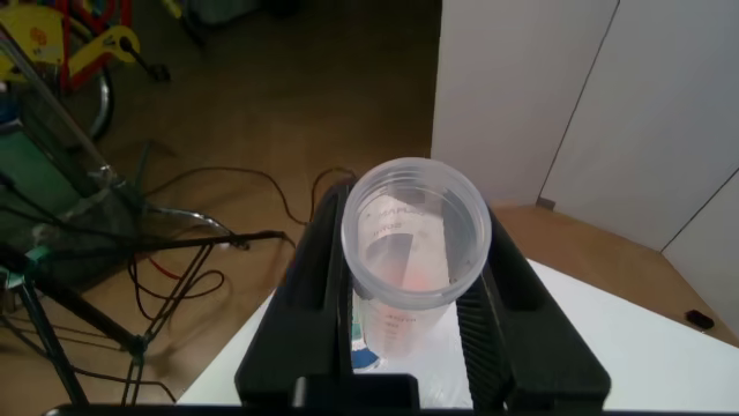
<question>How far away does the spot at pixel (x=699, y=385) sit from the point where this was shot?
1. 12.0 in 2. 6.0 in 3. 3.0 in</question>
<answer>1</answer>
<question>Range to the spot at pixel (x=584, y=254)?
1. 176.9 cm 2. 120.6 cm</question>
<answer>2</answer>
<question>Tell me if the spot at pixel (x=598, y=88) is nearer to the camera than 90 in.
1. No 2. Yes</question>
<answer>2</answer>
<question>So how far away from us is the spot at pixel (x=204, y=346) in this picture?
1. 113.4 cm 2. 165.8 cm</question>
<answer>1</answer>
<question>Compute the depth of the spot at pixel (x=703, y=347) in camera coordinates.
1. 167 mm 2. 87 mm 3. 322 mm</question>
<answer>3</answer>
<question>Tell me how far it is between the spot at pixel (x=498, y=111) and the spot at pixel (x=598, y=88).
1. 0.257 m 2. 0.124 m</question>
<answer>1</answer>
